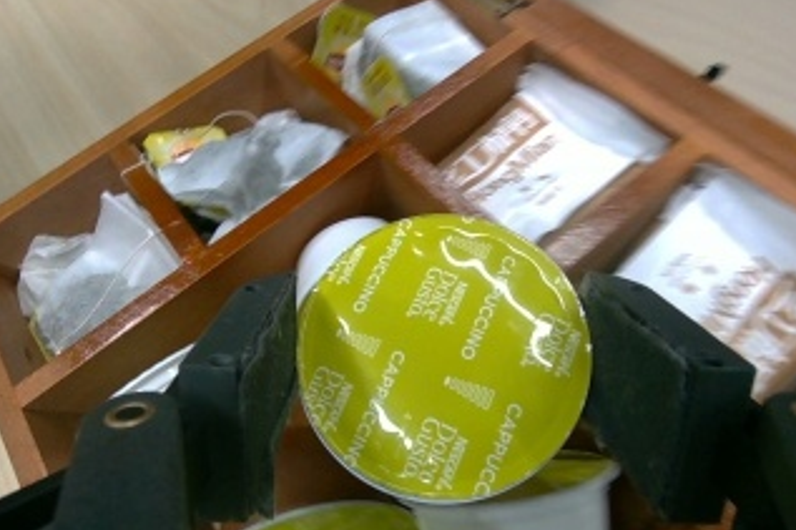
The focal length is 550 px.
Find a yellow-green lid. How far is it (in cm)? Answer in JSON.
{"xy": [445, 352], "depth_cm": 8.8}
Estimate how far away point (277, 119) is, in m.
0.182
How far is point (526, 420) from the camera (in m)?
0.085
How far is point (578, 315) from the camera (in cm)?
8.9
